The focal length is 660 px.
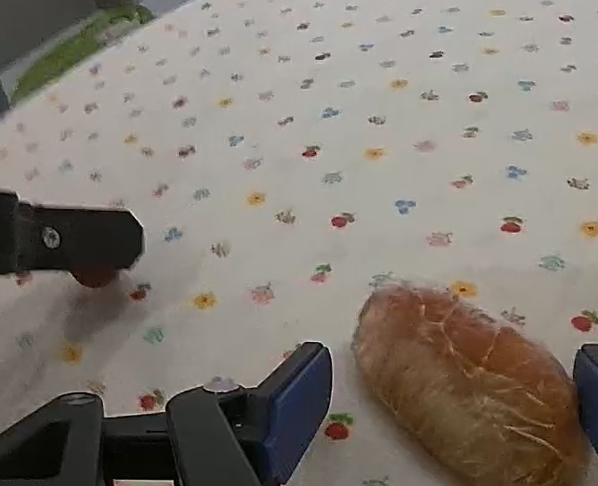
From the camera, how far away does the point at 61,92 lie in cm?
36.4

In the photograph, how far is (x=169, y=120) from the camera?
308 mm

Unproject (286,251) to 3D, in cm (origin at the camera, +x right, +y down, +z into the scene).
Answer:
(-0.4, 0.3, 22.2)

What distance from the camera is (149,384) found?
19.4cm

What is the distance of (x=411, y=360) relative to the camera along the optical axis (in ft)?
0.53

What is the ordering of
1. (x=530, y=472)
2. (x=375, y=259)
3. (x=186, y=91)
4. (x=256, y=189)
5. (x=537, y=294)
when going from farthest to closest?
(x=186, y=91)
(x=256, y=189)
(x=375, y=259)
(x=537, y=294)
(x=530, y=472)

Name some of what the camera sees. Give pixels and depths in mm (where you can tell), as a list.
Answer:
- red apple (98, 277)
- wrapped bread roll (470, 403): 147 mm

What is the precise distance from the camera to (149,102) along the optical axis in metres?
0.33

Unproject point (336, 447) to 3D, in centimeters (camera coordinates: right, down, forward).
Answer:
(0.8, 5.2, 16.4)

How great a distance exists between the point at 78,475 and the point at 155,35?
0.36 meters

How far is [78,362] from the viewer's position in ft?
0.68

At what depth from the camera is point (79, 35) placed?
2549 millimetres

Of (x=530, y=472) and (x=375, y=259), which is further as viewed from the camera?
(x=375, y=259)

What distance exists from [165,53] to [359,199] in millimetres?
192

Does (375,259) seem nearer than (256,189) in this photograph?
Yes

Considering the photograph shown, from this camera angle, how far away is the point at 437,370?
0.15m

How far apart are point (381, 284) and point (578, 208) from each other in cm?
7.1

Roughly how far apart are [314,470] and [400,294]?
0.05 meters
